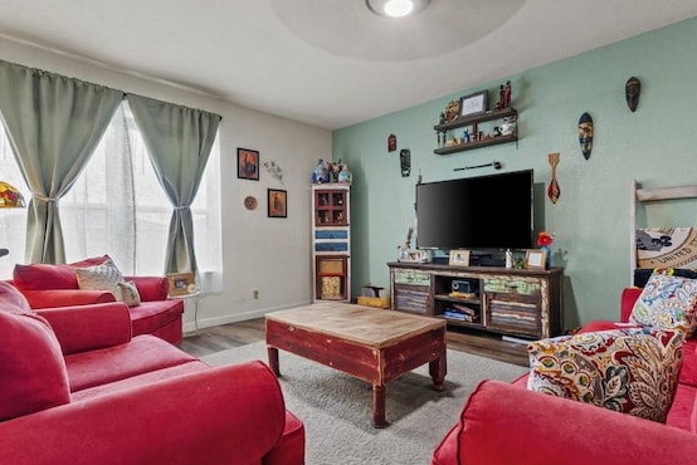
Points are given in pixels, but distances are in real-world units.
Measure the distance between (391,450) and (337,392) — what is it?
0.66 m

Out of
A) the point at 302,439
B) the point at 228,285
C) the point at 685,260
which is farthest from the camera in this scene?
the point at 228,285

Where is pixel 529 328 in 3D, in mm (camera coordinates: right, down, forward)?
(1576, 840, 3152)

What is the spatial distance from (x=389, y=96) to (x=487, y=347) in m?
2.79

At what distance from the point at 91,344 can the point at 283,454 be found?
1.40 meters

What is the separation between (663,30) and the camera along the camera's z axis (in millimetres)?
2768

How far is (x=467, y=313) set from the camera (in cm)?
360

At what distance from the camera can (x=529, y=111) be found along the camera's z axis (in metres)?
3.50

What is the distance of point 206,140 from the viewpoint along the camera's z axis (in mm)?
3946

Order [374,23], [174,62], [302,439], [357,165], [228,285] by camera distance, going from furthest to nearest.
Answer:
[357,165]
[228,285]
[174,62]
[374,23]
[302,439]

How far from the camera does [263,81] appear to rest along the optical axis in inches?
145

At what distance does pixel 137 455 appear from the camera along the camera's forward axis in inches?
29.4

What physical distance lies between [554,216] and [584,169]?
48 centimetres

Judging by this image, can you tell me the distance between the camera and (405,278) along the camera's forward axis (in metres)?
4.07

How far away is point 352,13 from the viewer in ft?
5.52

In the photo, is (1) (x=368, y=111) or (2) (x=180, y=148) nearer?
(2) (x=180, y=148)

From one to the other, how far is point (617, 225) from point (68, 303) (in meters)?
4.00

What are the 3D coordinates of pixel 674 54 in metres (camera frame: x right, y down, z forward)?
(2.48, -1.35, 2.73)

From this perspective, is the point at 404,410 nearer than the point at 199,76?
Yes

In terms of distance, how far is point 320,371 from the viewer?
2.61 m

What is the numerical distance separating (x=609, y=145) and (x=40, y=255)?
4676 mm

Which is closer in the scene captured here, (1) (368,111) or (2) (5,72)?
(2) (5,72)

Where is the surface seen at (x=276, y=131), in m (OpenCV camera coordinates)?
(-0.90, -1.27, 4.69)
